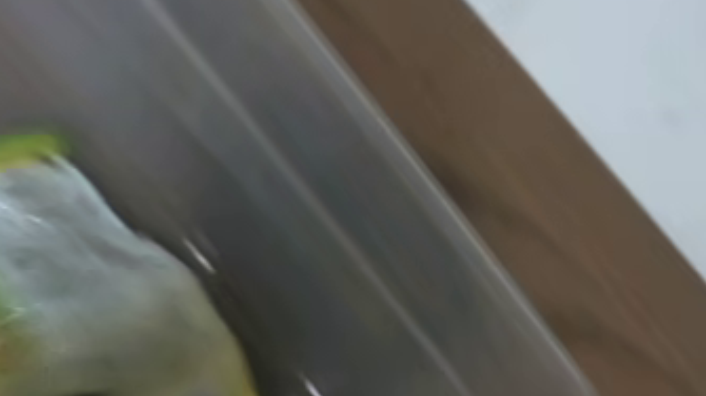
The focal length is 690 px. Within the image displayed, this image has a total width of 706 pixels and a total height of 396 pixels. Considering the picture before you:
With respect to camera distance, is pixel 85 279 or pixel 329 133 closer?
pixel 85 279

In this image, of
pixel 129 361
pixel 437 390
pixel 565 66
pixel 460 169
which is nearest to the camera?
pixel 129 361

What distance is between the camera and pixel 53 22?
8.91 inches

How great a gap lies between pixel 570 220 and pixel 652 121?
60 millimetres

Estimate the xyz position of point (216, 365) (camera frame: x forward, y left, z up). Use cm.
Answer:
(17.4, 3.5, -4.3)

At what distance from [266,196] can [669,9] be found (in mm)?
185

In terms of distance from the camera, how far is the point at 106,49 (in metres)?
0.233

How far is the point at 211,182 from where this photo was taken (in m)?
0.236

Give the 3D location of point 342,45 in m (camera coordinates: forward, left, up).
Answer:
(0.288, 0.004, 0.063)

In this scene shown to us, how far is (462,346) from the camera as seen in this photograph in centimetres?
26.6

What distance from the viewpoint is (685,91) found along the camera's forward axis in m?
0.302

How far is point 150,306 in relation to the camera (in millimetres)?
167

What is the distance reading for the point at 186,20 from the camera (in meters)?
0.254

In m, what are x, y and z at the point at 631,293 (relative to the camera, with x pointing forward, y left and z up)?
(0.328, -0.137, -0.047)

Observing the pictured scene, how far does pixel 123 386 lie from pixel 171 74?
0.394 ft

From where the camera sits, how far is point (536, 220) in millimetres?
311

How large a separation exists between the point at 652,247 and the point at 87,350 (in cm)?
28.9

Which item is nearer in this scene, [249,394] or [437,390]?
[249,394]

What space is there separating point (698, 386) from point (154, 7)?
0.995ft

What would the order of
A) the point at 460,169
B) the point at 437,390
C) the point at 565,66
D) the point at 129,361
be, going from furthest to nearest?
the point at 565,66 > the point at 460,169 > the point at 437,390 > the point at 129,361

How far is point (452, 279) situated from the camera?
27.5 cm

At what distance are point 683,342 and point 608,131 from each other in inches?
4.49

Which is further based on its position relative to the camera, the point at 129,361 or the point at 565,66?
the point at 565,66
